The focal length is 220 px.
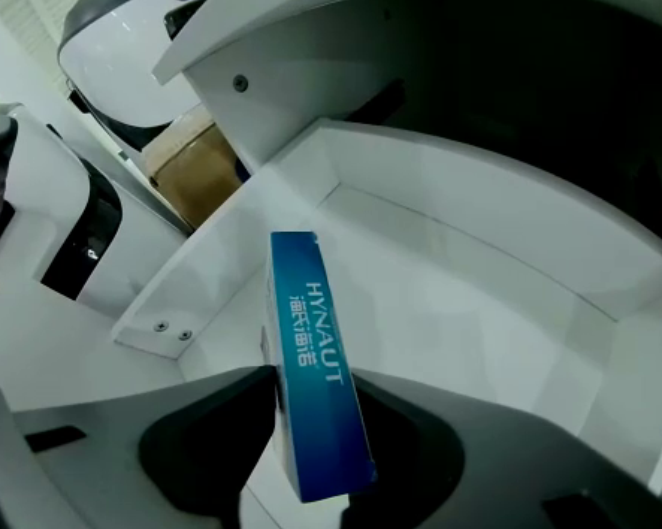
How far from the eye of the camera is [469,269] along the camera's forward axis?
0.582ft

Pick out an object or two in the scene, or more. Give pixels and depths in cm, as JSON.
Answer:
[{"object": "blue box", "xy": [313, 354], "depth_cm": 8.5}, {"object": "open white drawer", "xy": [498, 278], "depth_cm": 16.7}]

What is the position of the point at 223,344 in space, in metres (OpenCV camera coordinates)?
(-0.105, 0.080, 0.201)

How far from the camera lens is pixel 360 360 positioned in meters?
0.166

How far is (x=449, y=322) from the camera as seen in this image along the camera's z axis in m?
0.163

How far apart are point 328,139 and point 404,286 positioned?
0.160 meters

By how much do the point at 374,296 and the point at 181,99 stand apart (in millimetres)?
537

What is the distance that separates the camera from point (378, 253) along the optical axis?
208 millimetres

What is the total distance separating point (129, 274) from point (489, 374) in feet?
2.323

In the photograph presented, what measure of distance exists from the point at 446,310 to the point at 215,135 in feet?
1.023

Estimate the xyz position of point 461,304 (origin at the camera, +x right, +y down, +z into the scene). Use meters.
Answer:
(0.102, 0.031, 0.167)

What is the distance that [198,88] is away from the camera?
0.128 meters

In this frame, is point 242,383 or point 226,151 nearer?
point 242,383

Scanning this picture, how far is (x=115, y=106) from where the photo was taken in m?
0.301

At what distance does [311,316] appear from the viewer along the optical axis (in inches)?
3.74

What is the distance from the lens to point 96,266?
14.59 inches

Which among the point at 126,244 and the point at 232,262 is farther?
the point at 126,244

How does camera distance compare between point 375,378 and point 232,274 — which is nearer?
point 375,378
